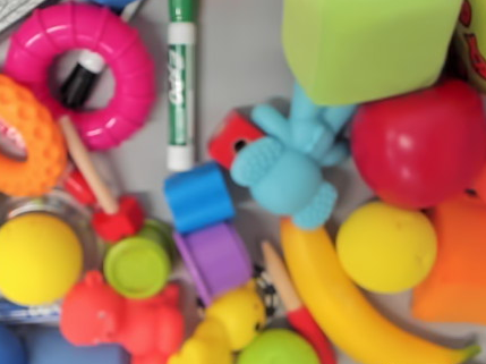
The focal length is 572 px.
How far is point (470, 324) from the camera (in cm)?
44.0
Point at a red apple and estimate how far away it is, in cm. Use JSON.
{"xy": [422, 144], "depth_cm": 33.2}
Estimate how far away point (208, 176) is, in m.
0.376
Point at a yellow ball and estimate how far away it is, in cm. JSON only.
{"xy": [35, 258], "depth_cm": 36.5}
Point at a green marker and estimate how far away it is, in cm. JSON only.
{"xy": [182, 72], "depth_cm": 36.8}
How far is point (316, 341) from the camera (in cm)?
42.8
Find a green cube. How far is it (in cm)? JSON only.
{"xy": [369, 21], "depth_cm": 28.9}
